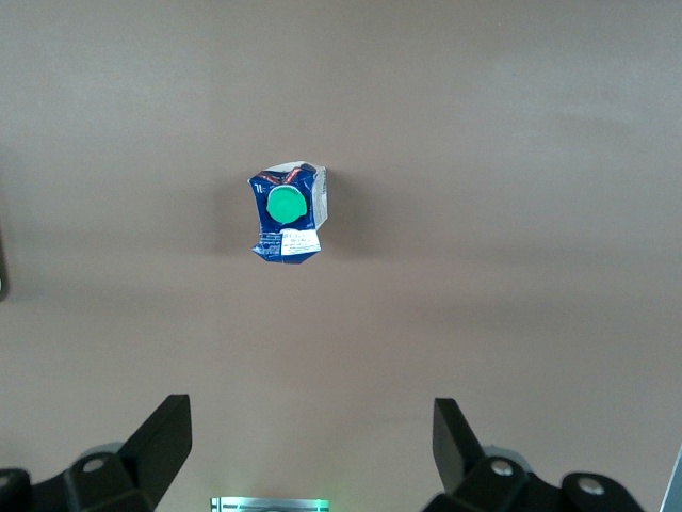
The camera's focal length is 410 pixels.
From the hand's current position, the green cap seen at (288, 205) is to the left.
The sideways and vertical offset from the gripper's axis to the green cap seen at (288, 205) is 1 inch to the left and 3 inches up.
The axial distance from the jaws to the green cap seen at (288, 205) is 8 inches.
